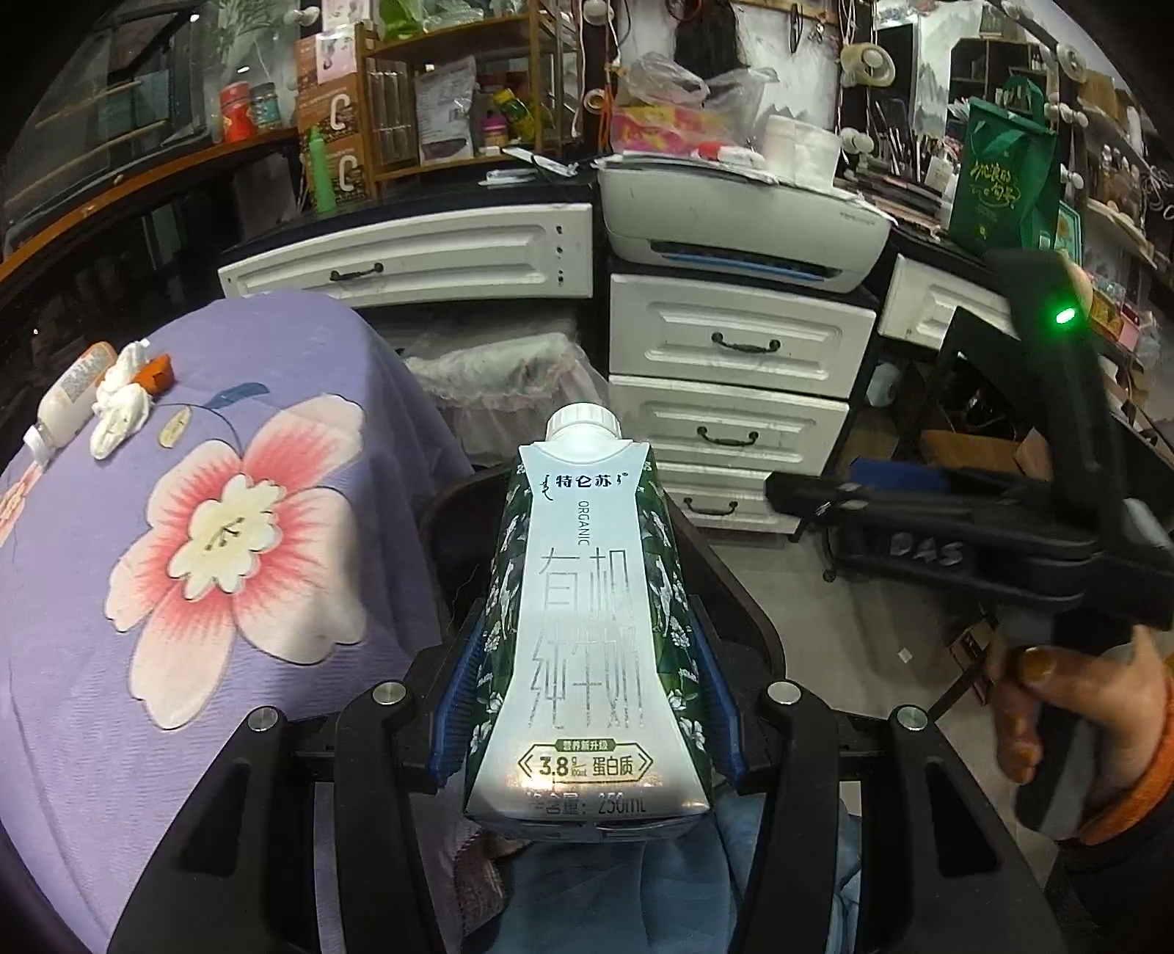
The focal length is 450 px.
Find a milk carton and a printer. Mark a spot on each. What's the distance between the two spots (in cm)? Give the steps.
Milk carton: at (588, 737), depth ≈ 7.6 cm
Printer: at (679, 213), depth ≈ 49.5 cm
Gap in the image plane ≈ 42.4 cm
Depth gap = 49.5 − 7.6 = 41.9 cm
Distance = √(gap in the image plane² + depth gap²) = √(42.4² + 41.9²) = 59.6 cm
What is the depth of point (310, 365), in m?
0.227
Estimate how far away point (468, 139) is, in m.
0.617
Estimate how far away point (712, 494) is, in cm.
87.6
